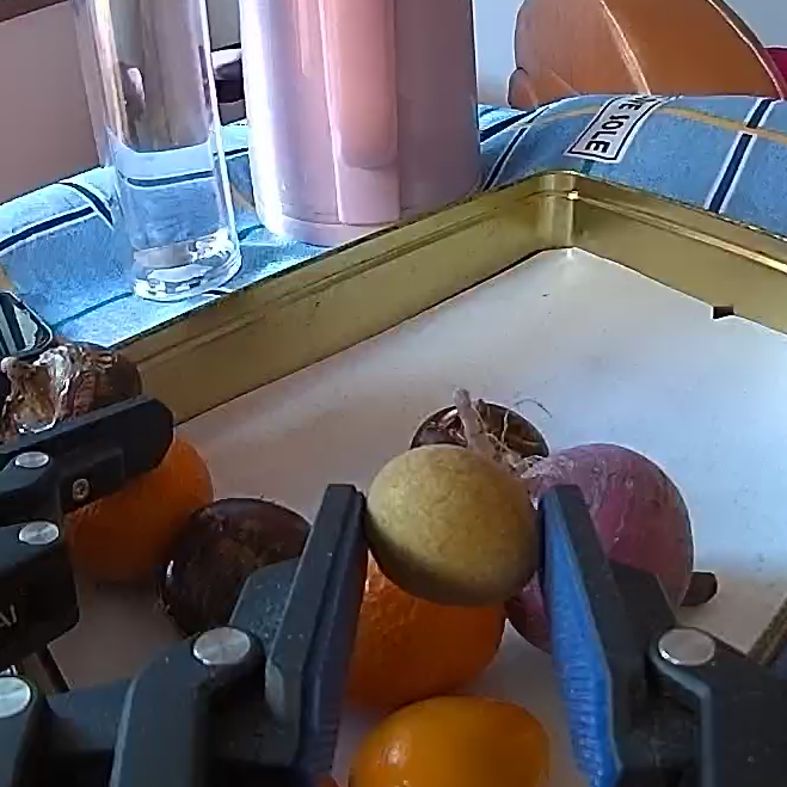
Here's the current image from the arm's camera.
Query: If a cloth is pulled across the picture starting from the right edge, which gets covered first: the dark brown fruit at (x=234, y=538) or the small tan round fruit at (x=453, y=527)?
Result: the small tan round fruit
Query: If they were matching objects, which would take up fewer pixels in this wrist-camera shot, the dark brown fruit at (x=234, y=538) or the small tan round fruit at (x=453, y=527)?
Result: the dark brown fruit
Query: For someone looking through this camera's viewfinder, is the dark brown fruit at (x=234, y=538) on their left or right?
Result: left
